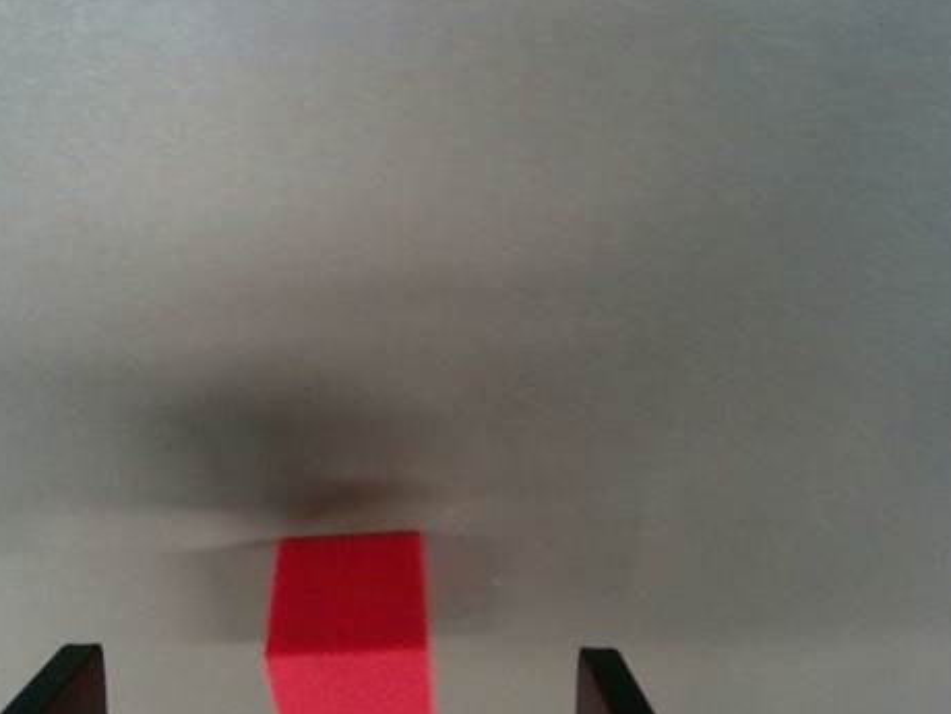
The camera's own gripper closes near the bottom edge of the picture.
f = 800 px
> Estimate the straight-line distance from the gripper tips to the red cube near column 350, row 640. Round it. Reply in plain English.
The red cube near column 350, row 640 lies roughly 1 centimeter from the fingertips.
